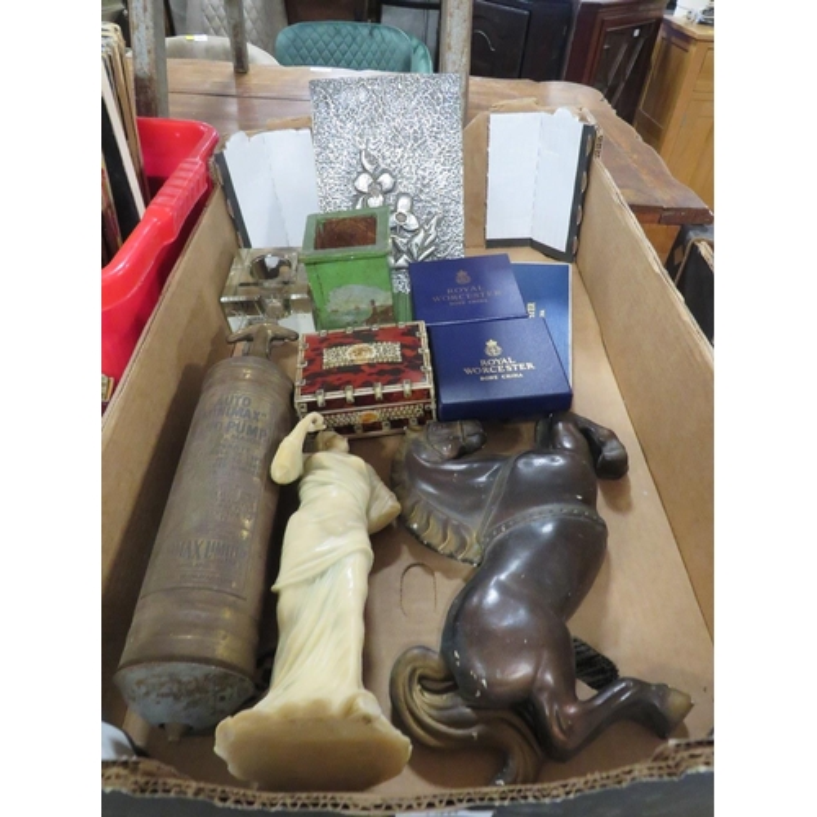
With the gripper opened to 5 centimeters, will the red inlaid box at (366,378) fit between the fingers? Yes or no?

no

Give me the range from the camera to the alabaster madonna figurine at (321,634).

48.1 centimeters

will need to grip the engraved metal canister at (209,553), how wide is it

7.0 centimeters

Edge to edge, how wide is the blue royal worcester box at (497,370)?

11.3 centimeters

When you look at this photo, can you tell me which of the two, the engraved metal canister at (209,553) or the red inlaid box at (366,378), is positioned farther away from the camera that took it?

the red inlaid box

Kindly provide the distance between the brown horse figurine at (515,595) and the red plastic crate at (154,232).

40.9 centimeters

